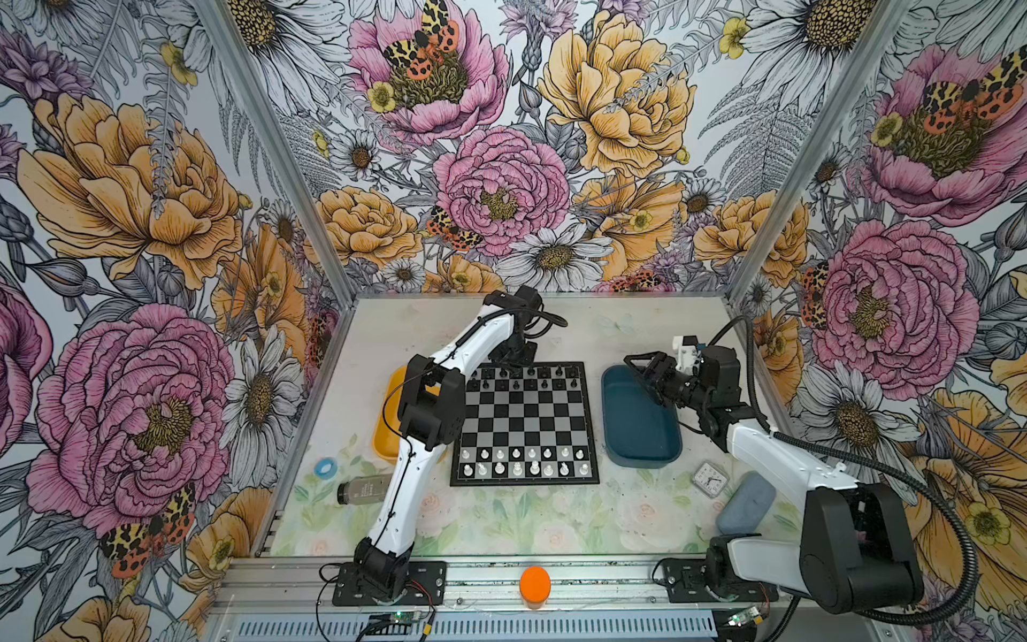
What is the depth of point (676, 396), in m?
0.760
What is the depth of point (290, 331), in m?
0.982
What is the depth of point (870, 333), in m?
0.798
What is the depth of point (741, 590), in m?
0.695
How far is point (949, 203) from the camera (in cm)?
64.6
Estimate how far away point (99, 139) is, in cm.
53.9
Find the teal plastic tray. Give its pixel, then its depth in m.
(641, 430), 0.932 m
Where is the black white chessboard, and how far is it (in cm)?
(522, 423), 94.7 cm
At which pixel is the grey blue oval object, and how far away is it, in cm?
(746, 507), 81.2 cm
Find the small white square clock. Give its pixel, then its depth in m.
(709, 478), 0.863 m
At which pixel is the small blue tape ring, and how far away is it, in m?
(326, 468), 0.899 m
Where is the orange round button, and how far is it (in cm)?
(535, 583), 67.0 cm
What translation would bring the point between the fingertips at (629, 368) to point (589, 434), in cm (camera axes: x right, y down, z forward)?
-7.7, 15.6, 5.9
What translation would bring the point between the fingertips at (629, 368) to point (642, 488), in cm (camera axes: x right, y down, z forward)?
2.6, 25.7, 0.0
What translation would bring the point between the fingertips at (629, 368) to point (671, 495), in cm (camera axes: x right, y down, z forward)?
8.7, 26.9, -0.6
